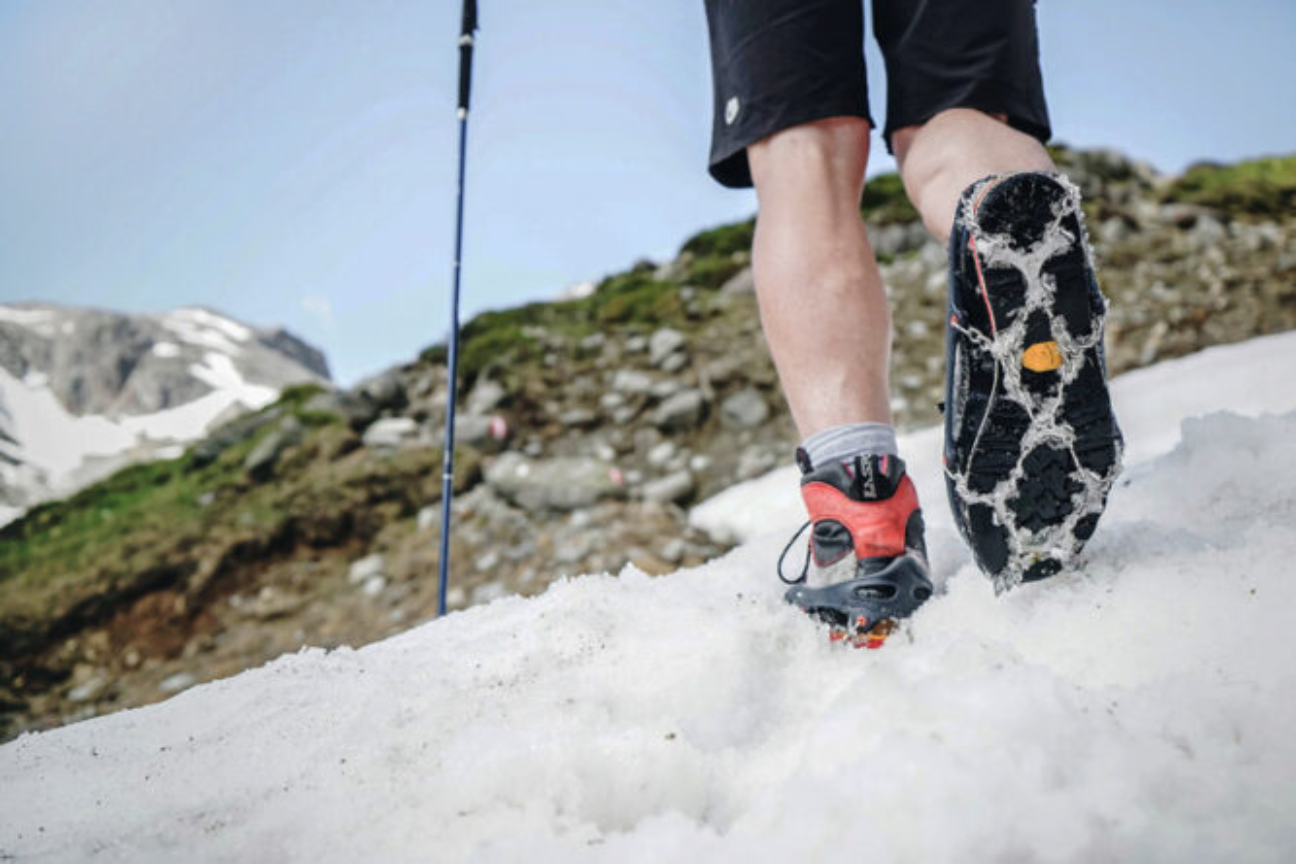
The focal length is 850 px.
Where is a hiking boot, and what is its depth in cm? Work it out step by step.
Position in the image: (1026, 379)
Edges: (1023, 173), (1030, 577)
Size in the image = √((1030 - 1023)² + (577 - 173)²) = 404 px
Real size ≈ 28.9 cm
Depth = focal length · real size / size in the image = 850 · 28.9 / 404 = 60.8 cm
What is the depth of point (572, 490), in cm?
211.0
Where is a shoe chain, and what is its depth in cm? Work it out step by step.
Position in the image: (1036, 406)
Edges: (1021, 577), (1059, 177)
Size in the image = √((1059 - 1021)² + (577 - 177)²) = 402 px
Real size ≈ 28.6 cm
Depth = focal length · real size / size in the image = 850 · 28.6 / 402 = 60.5 cm
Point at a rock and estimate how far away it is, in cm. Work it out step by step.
Position in the image: (552, 482)
Edges: (486, 478), (624, 486)
Size in the image = √((624 - 486)² + (486 - 478)²) = 138 px
Real size ≈ 35.0 cm
Depth = focal length · real size / size in the image = 850 · 35.0 / 138 = 215.6 cm
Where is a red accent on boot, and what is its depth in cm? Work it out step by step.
Position in the image: (865, 517)
Edges: (801, 496), (904, 527)
Size in the image = √((904 - 801)² + (527 - 496)²) = 108 px
Real size ≈ 8.9 cm
Depth = focal length · real size / size in the image = 850 · 8.9 / 108 = 70.0 cm
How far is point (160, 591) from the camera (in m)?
2.174
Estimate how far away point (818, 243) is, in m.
0.745
